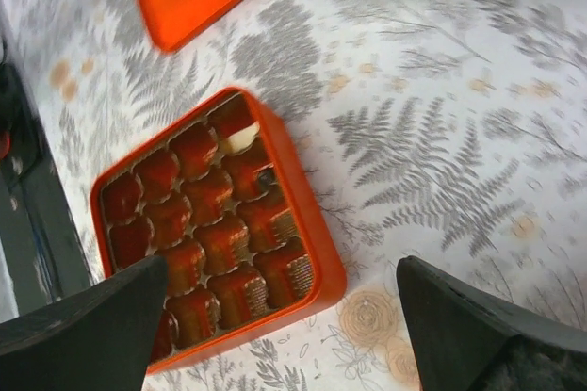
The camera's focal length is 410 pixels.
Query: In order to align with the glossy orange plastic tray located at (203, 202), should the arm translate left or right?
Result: Left.
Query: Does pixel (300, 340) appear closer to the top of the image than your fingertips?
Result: No.
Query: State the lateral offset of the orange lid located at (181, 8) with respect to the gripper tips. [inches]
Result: 4.5 inches left.
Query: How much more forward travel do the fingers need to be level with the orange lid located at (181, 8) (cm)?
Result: About 38.6 centimetres.
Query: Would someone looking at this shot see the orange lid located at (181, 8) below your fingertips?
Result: No.
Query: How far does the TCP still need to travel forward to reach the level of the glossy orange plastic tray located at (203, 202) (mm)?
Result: About 145 millimetres.
